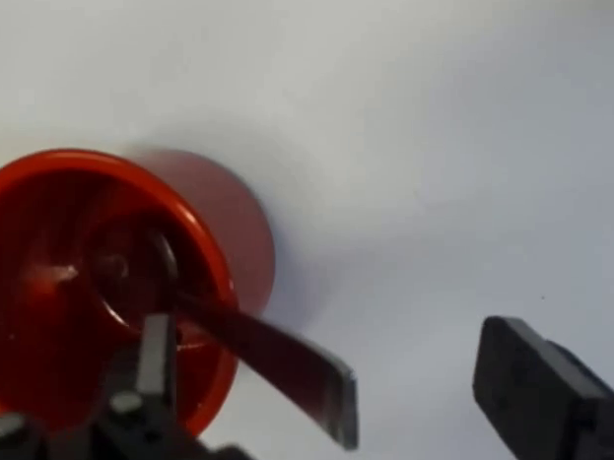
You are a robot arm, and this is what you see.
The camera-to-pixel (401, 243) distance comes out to 25.2 cm.
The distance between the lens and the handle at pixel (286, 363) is 14.7 cm.
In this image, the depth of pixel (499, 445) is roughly 25.8 cm.
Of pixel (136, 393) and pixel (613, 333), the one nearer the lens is pixel (136, 393).
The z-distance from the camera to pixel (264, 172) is 25.6 cm.
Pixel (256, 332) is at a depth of 15.9 cm.
